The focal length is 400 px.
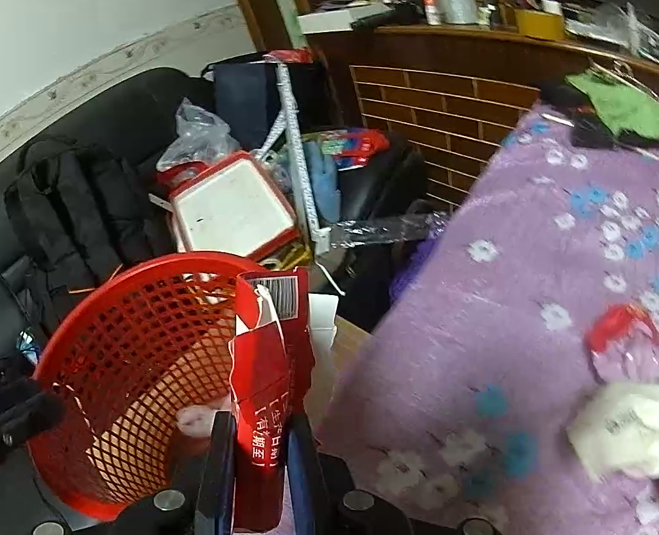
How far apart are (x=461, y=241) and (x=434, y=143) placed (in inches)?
30.11

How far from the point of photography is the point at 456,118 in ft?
2.91

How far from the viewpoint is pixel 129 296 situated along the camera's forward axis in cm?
29.7

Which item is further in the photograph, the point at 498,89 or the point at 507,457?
the point at 498,89

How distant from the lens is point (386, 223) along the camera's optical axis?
2.666 feet

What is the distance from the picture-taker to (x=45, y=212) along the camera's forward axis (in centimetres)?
62.7

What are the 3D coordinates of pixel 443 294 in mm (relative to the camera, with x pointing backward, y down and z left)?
(-270, 17, -81)

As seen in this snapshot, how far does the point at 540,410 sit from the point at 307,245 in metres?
0.61

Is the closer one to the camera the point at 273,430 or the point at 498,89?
the point at 273,430

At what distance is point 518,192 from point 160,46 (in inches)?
51.78

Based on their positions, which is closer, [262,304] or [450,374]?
[262,304]

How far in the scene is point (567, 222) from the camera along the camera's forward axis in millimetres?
307

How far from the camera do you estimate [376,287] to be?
912mm

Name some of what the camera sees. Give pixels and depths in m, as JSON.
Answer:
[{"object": "red carton", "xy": [265, 367], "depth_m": 0.105}, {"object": "worktop", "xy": [583, 277], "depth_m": 0.260}]

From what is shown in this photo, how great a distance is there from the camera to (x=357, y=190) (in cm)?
90.0

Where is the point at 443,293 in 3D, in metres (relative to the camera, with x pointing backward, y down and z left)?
(-0.270, 0.016, -0.081)

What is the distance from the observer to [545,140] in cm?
41.0

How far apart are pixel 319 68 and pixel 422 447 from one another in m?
1.11
